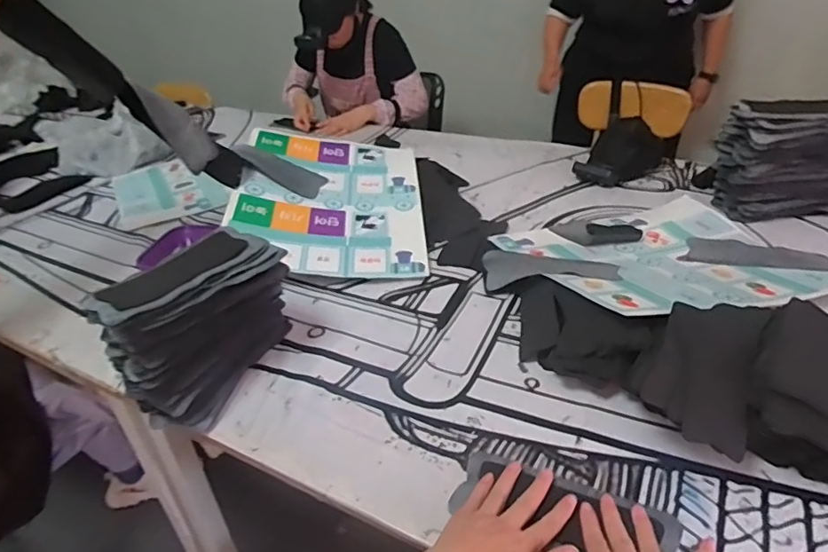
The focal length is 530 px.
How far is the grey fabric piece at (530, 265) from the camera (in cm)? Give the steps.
Endpoints: (485, 279), (619, 268)
Real size ≈ 23.0 cm
Apparent size = √((619 - 485)² + (279 - 268)²) = 134 px
Distance from the camera = focal length × real size / apparent size = 530 × 23.0 / 134 = 91.0 cm
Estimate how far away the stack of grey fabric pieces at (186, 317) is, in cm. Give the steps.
Endpoints: (108, 359), (288, 267)
Real size ≈ 28.2 cm
Apparent size = √((288 - 108)² + (359 - 267)²) = 202 px
Distance from the camera = focal length × real size / apparent size = 530 × 28.2 / 202 = 74.0 cm
